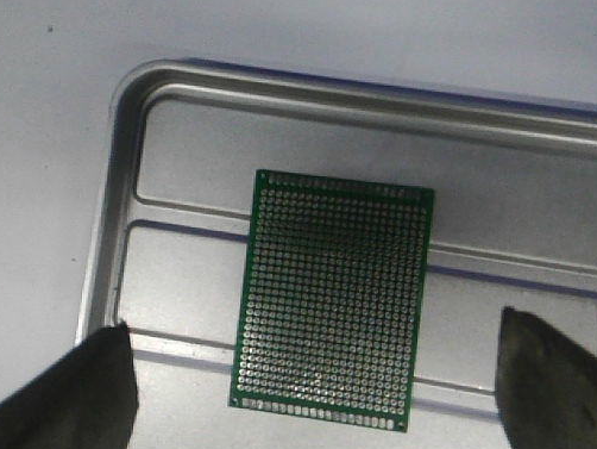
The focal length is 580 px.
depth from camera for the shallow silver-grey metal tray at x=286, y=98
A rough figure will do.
197 mm
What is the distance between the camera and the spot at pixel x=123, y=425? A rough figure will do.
110 mm
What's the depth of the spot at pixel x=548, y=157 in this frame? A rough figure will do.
190 mm
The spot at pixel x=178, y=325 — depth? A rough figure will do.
204 mm
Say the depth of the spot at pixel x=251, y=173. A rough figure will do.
200 mm
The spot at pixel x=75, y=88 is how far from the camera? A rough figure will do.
207 mm
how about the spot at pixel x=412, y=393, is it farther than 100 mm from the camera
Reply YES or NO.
YES
